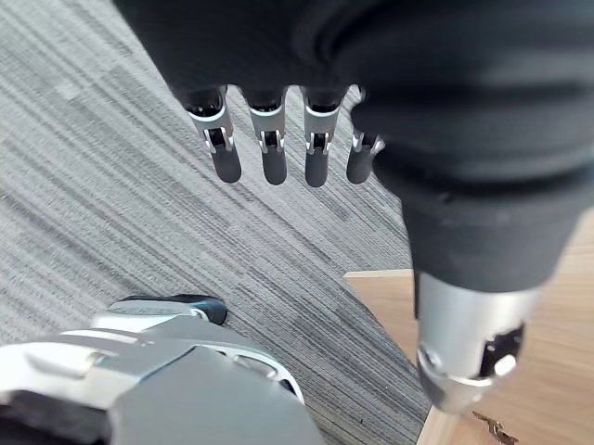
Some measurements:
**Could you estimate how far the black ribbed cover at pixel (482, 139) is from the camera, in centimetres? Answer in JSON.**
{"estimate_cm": 3.6}

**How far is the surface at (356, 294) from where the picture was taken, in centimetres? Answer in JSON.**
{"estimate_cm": 69.0}

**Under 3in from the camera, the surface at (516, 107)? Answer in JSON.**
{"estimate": true}

